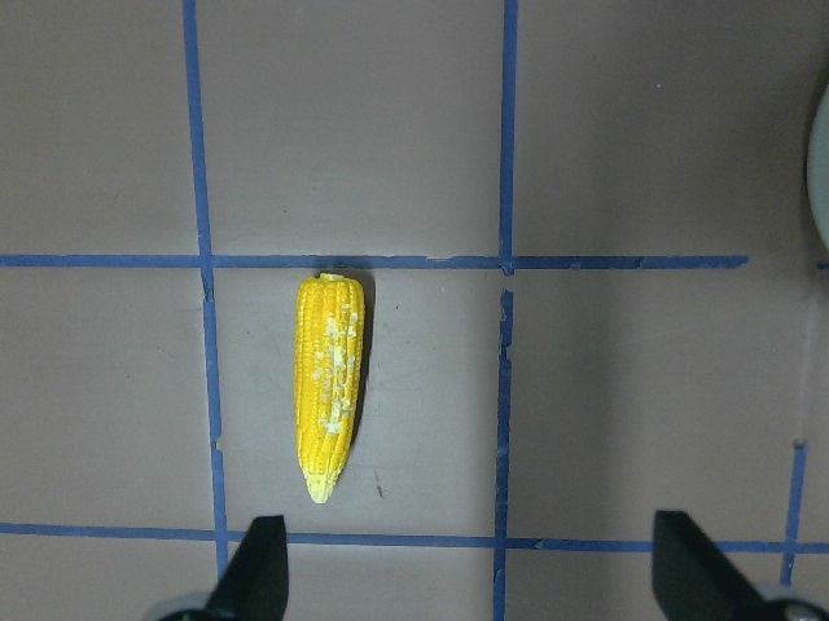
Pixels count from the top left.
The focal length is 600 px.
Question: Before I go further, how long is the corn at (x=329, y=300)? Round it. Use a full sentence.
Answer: The physical length of the corn at (x=329, y=300) comes to roughly 18 centimetres.

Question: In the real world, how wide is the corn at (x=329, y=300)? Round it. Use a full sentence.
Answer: The estimated width of the corn at (x=329, y=300) is 5 centimetres.

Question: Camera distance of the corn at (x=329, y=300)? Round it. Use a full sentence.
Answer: From where the picture was taken, the corn at (x=329, y=300) is about 44 centimetres away.

